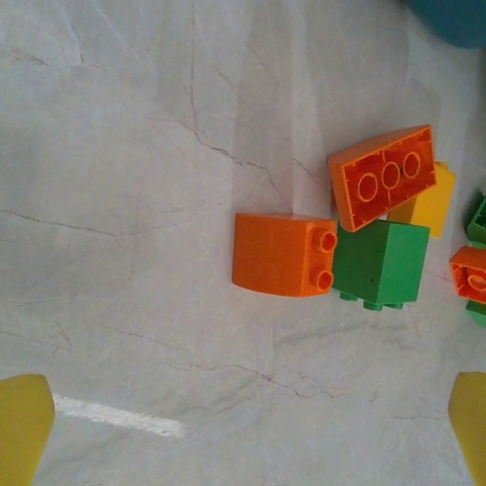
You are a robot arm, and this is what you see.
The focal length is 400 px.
**If the orange brick located at (483,272) and the orange lego located at (284,252) were lined up directly in front of the lens without changing how far each is from it, which would stay fully visible, the orange lego located at (284,252) or the orange brick located at (483,272)?**
the orange lego

**After turning this image a quarter turn counterclockwise, is the green brick located at (378,267) above or below the orange lego located at (284,252)?**
above

**If the camera rolled a half turn around its lens axis, which side of the image would the yellow brick located at (427,210) be on, left or right?**
left

**Cutting the photo along a vertical line between the orange lego located at (284,252) and the green brick located at (378,267), which half, right or left, would the green brick located at (378,267) end up in?**
right

**Flicking between left and right images of a stereo camera here, which would appear to jump more: the orange lego located at (284,252) or the orange brick located at (483,272)?**
the orange lego

